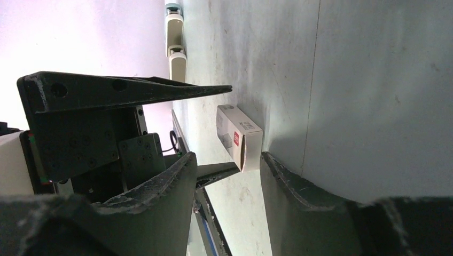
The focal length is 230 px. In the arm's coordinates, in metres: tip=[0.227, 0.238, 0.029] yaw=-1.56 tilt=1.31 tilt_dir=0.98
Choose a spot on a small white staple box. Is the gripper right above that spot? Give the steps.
Small white staple box: pixel (240, 133)
Spot straight below the gripper: (240, 154)
Error right in the image: about -0.001 m
Error up in the image: about 0.014 m
Image right, in the arm's axes = (cos(yaw), sin(yaw)) = (cos(-1.56), sin(-1.56)) = (0.011, -1.000)
Image up, in the arm's axes = (-sin(yaw), cos(yaw)) = (1.000, 0.011)
Move = error right * image right + error up * image up = -0.001 * (0.011, -1.000) + 0.014 * (1.000, 0.011) = (0.014, 0.001) m
Target = tip + move = (0.227, 0.238) + (0.014, 0.001) = (0.241, 0.239) m
Length of the move = sqrt(0.014^2 + 0.001^2) = 0.014 m
Lined up (within 0.02 m)? 0.014 < 0.02, so yes
